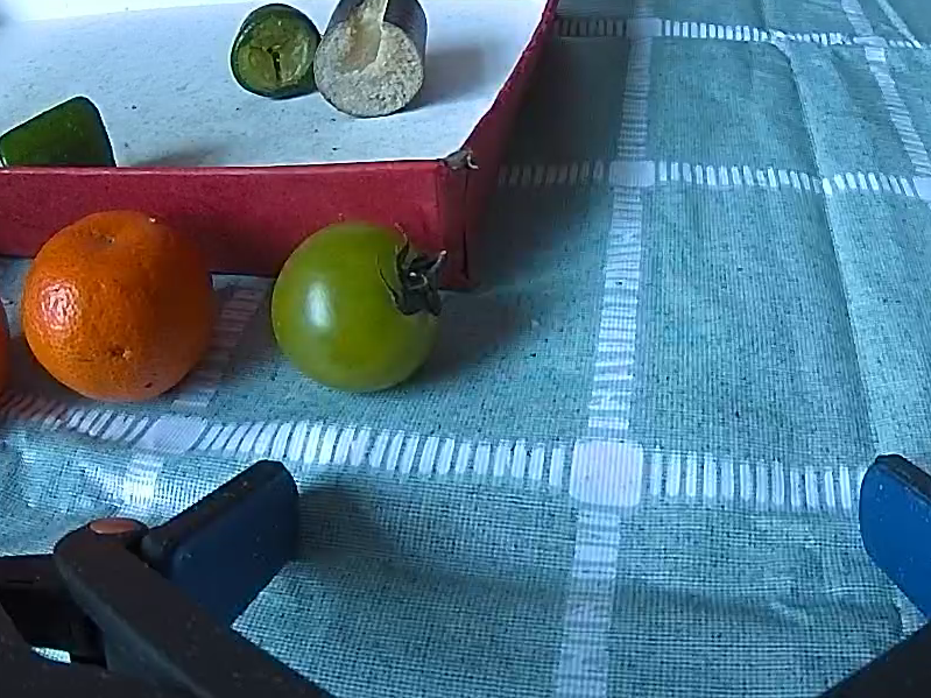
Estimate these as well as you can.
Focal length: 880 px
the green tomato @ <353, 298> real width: 3.3 centimeters
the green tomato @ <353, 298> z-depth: 16.2 centimeters
